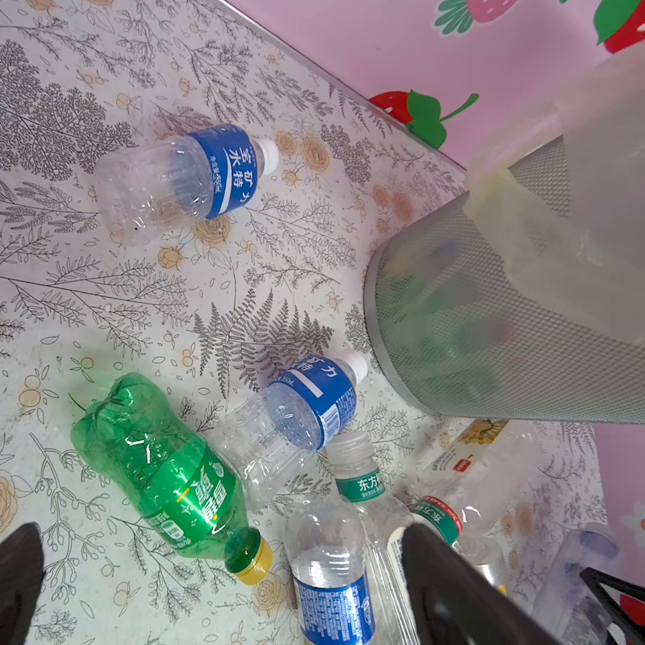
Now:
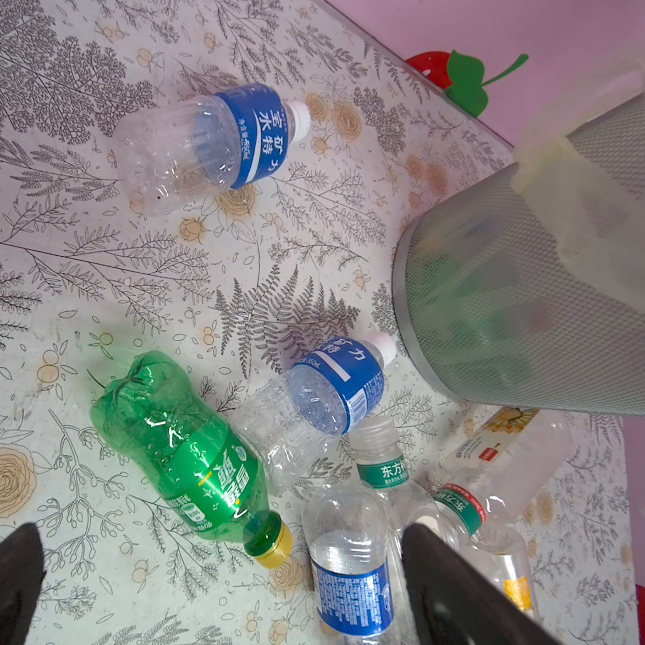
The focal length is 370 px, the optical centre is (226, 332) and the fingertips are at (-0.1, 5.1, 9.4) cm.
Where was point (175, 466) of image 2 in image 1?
[154, 484]
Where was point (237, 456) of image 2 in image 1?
[214, 472]
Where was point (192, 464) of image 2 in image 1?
[170, 481]
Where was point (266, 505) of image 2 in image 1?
[246, 522]
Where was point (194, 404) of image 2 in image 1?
[174, 424]
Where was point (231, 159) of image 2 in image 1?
[204, 192]
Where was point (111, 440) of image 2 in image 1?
[92, 462]
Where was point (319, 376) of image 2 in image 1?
[293, 393]
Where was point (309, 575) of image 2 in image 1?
[292, 593]
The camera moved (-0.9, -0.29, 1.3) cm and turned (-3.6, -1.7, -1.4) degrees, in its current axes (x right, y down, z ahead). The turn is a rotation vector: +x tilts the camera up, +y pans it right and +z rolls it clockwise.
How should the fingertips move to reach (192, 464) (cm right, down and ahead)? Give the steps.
Match in image 1: (170, 481)
Lens distortion: small
Corrected for the turn = (170, 481) rotated by (3.6, 1.7, 1.4) degrees = (179, 453)
Shift in x = 179 - 192 = -13 px
Pixels from centre = 179 - 226 = -47 px
Depth = (focal length * move right - pixels from centre * move ahead) / shift = (370 * (-0.9) - (-47) * 1.3) / (-13) = (-333 - (-61.1)) / (-13) = -271.9 / (-13) = 20.9 cm
Right of the camera: about -1.9 cm
Down from the camera: about 6.9 cm
From the fingertips = (right, down, depth) - fingertips = (-1.9, 6.9, 20.9) - (-0.1, 5.1, 9.4) = (-1.8, 1.8, 11.5) cm
Is that point where the fingertips would close? no
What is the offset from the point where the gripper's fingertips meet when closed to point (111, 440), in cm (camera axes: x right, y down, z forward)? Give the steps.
Match in image 1: (92, 462)
Lens distortion: small
Corrected for the turn = (92, 462) rotated by (3.6, 1.7, 1.4) degrees = (104, 432)
Shift in y = 432 - 440 = -8 px, too small to triangulate
Depth: about 21.6 cm
Right of the camera: about -6.7 cm
Down from the camera: about 5.9 cm
From the fingertips = (right, down, depth) - fingertips = (-6.7, 5.9, 21.6) - (-0.1, 5.1, 9.4) = (-6.6, 0.8, 12.2) cm
Is that point where the fingertips would close? no
